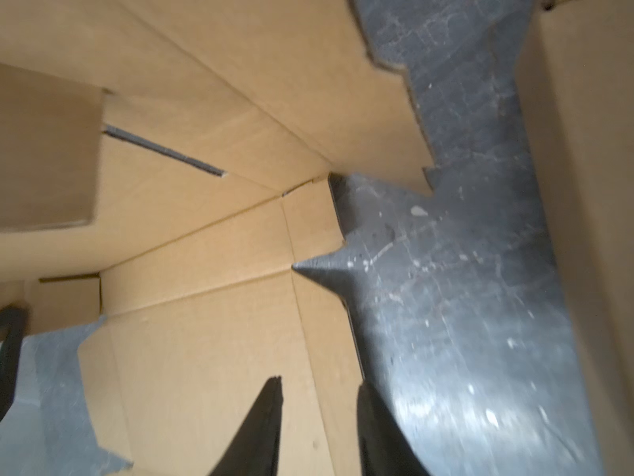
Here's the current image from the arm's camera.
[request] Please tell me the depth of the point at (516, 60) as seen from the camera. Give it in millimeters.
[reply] 114 millimeters
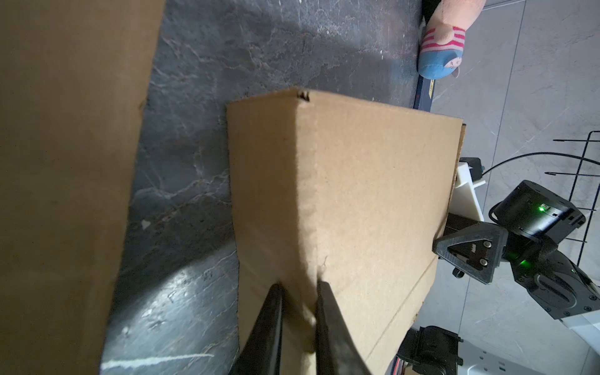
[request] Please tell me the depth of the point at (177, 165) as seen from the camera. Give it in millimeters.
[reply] 85 millimeters
